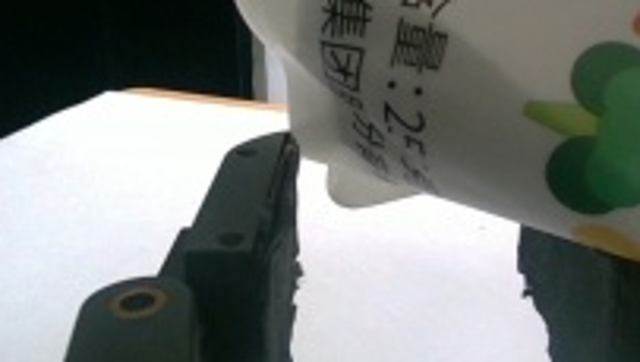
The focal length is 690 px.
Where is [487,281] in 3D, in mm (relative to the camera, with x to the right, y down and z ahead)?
(78, 47, 318)

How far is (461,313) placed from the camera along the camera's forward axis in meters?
0.30

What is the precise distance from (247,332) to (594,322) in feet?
0.13

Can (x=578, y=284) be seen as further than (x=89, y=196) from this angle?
No

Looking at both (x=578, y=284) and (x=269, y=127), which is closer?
(x=578, y=284)

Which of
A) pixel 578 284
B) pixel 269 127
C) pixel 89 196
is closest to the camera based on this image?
pixel 578 284

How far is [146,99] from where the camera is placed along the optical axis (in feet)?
1.87

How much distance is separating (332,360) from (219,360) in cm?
20.1

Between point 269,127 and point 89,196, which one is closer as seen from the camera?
point 89,196

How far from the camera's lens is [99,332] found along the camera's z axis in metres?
0.07

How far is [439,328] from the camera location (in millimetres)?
288

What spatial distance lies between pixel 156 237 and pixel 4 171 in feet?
0.47

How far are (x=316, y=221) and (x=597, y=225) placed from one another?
303 millimetres

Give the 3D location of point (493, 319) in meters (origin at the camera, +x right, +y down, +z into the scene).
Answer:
(0.074, 0.059, 0.293)

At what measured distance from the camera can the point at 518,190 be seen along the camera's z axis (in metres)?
0.07

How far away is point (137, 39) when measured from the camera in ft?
4.75

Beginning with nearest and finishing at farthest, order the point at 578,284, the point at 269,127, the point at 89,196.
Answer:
the point at 578,284
the point at 89,196
the point at 269,127

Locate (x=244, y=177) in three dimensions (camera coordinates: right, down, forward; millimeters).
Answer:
(-10, -1, 93)

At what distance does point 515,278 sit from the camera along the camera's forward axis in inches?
12.54

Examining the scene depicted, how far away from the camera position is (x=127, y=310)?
7.2 cm

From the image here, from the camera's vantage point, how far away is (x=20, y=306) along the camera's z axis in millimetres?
314

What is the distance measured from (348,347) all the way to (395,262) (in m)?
0.07

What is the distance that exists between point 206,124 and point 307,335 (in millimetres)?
263
